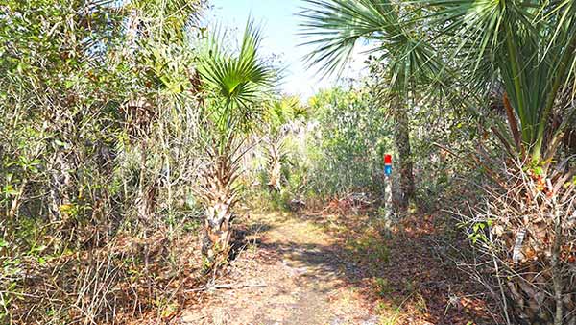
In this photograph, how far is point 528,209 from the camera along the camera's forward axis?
8.52 ft

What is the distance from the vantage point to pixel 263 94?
4457 millimetres

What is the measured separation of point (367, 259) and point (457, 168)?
2228mm

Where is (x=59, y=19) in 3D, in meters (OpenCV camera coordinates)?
(-1.83, -1.14, 2.54)

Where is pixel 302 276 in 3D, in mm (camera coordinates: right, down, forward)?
(226, 1731, 4844)

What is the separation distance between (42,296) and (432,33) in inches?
162

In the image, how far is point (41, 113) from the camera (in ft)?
8.73

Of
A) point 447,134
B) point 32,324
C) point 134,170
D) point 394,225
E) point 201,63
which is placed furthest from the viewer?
point 394,225

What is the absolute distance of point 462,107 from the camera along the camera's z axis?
3.71m

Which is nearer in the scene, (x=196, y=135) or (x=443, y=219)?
(x=196, y=135)

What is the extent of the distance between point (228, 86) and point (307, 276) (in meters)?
3.01

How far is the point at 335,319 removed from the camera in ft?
11.7

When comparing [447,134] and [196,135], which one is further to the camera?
[447,134]

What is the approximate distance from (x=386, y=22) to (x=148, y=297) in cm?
402

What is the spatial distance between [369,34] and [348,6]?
370mm

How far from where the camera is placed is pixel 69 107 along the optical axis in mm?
2725

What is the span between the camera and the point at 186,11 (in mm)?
3912

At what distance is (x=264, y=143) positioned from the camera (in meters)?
10.4

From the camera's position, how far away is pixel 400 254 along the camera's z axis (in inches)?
207

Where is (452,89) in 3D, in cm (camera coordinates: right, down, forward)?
(166, -73, 322)

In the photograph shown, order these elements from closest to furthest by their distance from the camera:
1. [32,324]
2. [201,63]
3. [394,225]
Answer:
[32,324], [201,63], [394,225]

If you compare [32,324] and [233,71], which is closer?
[32,324]

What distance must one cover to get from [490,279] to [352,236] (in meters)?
3.29
